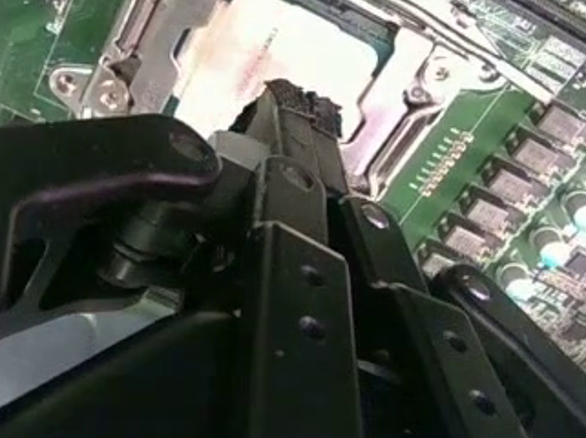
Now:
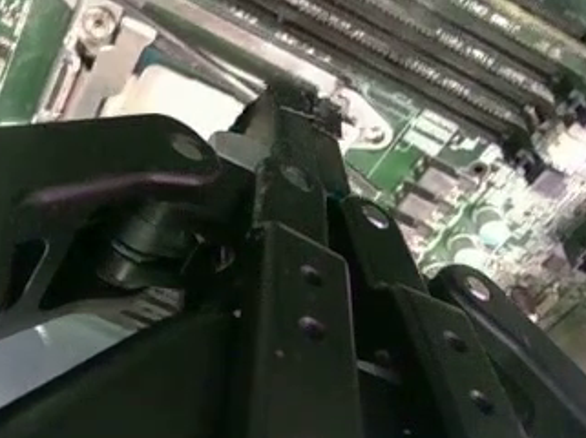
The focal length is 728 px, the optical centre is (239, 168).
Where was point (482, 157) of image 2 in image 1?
out of view
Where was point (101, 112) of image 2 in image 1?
[179, 49]
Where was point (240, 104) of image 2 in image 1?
[343, 34]
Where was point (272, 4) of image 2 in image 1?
out of view
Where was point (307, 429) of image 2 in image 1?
on the gripper
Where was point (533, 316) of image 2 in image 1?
out of view
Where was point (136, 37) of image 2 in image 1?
out of view
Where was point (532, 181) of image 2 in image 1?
out of view
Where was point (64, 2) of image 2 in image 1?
out of view
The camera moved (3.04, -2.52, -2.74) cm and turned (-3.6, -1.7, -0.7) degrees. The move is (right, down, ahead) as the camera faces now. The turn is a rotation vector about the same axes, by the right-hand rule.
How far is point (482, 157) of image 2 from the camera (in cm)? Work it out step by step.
Match in image 1: out of view, so can't triangulate
Depth ≈ 20.7 cm
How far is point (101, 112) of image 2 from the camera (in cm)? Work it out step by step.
Match in image 1: (179, 49)
Lens distortion: small
Corrected for the turn = (179, 49) rotated by (3.6, 1.7, 0.7) degrees = (202, 1)
Parallax in y = 1 − 112 = -111 px
Pixels from centre = 1 − 168 = -167 px
Depth = (focal length × move down − pixels from centre × move ahead) ÷ parallax = (728 × (-2.52) − (-167) × (-2.74)) ÷ (-111) = (-1834.56 − 457.58) ÷ (-111) = -2292.14 ÷ (-111) = 20.6 cm
